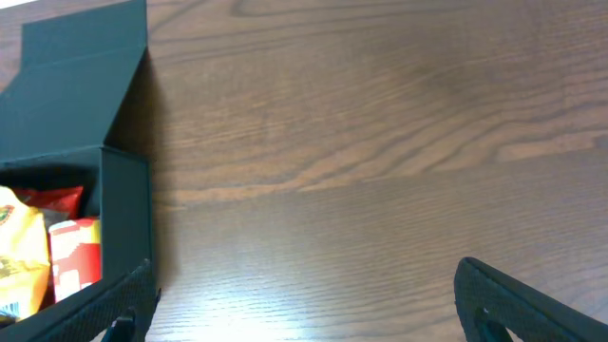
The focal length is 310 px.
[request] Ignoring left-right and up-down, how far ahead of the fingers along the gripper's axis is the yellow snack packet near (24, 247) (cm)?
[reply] 19.0 centimetres
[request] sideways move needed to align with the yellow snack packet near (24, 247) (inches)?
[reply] Left by 11.8 inches
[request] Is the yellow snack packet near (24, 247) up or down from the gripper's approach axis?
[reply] Down
